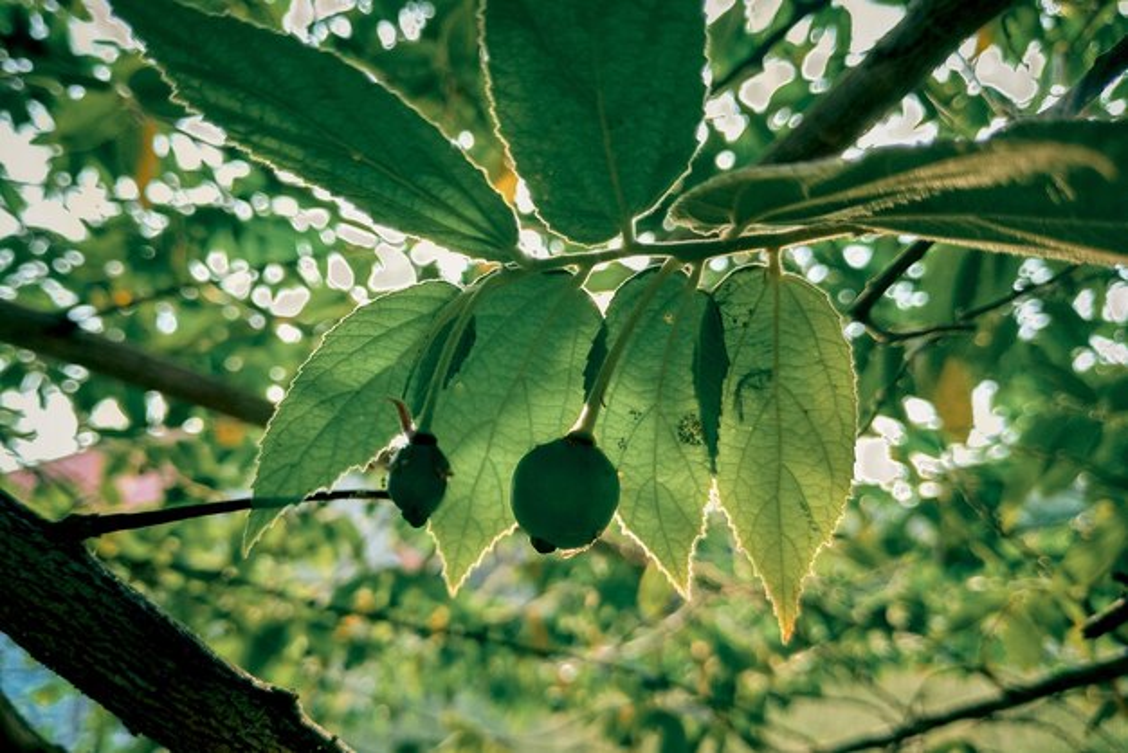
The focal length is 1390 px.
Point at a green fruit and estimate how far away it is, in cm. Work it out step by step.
Position in the image: (564, 492)
Opposite edges: (545, 553), (584, 435)
Apparent size = √((584 − 545)² + (553 − 435)²) = 124 px
Physical size ≈ 1.5 cm
Depth = focal length × physical size / apparent size = 1390 × 1.5 / 124 = 16.8 cm
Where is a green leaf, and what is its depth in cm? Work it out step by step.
Position in the image: (784, 426)
Opposite edges: (781, 278), (788, 635)
Apparent size = √((788 − 781)² + (635 − 278)²) = 357 px
Physical size ≈ 4.6 cm
Depth = focal length × physical size / apparent size = 1390 × 4.6 / 357 = 17.9 cm
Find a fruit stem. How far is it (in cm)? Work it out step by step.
Position in the image: (618, 353)
Opposite edges: (575, 433), (667, 260)
Apparent size = √((667 − 575)² + (433 − 260)²) = 196 px
Physical size ≈ 2.5 cm
Depth = focal length × physical size / apparent size = 1390 × 2.5 / 196 = 17.7 cm
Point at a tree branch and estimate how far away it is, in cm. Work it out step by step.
Position in the image: (188, 514)
Opposite edges: (54, 528), (386, 492)
Apparent size = √((386 − 54)² + (528 − 492)²) = 334 px
Physical size ≈ 4.3 cm
Depth = focal length × physical size / apparent size = 1390 × 4.3 / 334 = 17.9 cm
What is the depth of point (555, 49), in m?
0.154
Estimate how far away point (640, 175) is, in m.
0.164
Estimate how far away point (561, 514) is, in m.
0.170
